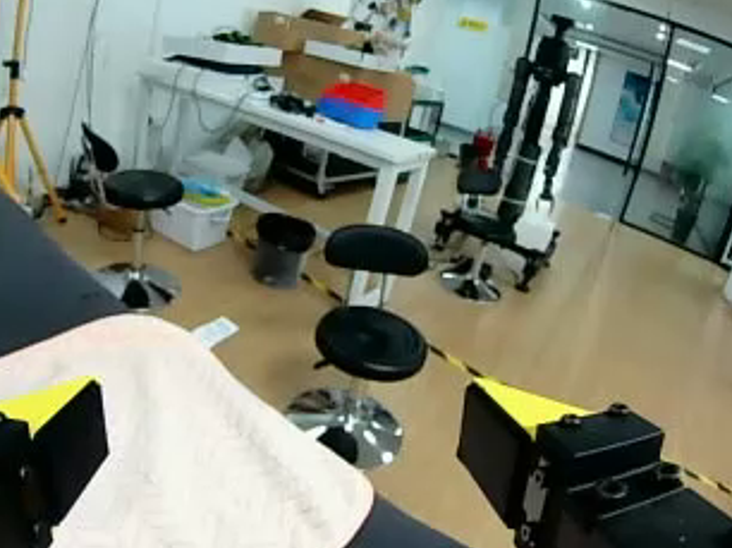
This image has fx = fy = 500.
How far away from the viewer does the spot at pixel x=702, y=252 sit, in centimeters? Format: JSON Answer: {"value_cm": 396.6}
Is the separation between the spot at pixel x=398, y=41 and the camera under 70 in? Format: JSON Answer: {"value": false}
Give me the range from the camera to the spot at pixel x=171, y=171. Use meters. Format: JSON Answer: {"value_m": 2.661}
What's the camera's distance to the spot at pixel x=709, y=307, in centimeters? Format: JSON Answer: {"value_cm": 299.4}
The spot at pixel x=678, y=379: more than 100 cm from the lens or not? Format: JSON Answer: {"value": true}
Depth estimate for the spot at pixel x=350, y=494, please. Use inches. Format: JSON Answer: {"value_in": 15.9}
